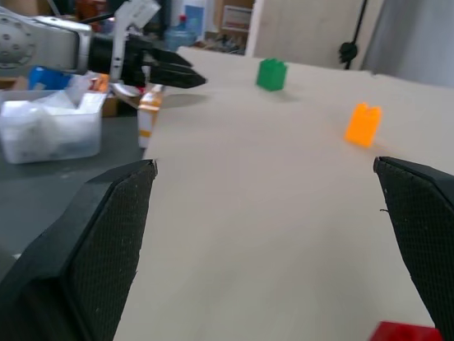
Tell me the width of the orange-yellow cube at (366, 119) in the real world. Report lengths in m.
Something like 0.030 m.
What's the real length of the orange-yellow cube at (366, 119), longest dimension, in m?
Best guess, 0.044 m.
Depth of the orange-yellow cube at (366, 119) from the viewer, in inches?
It's 14.6 in away.
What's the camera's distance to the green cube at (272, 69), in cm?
I'd estimate 49.7 cm.
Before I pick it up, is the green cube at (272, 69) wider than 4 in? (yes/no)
no
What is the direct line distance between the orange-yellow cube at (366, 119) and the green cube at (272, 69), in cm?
That's roughly 18.1 cm.
